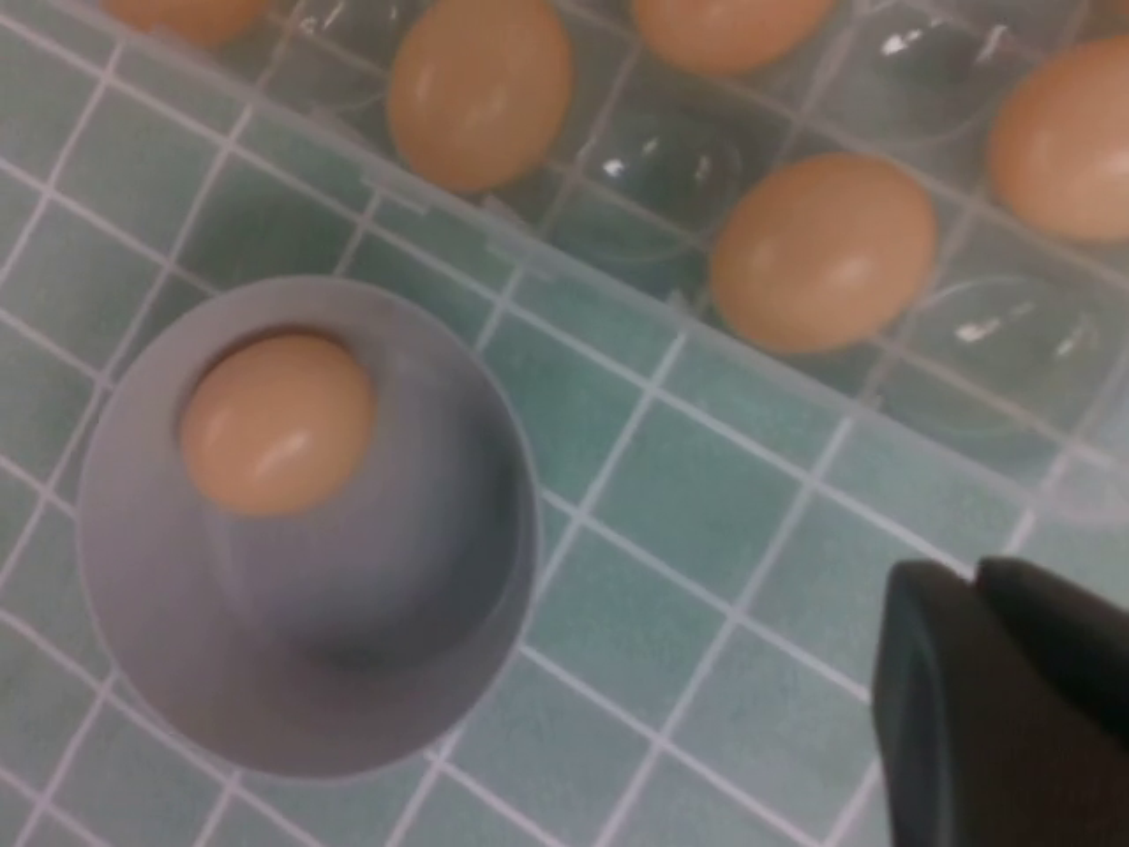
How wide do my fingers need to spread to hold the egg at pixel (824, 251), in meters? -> 0.052 meters
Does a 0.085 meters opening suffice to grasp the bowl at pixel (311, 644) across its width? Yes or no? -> no
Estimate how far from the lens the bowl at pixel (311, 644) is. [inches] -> 12.0 inches
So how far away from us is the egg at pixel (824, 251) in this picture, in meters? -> 0.244 meters
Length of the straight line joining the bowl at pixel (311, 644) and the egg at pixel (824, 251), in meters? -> 0.177 meters
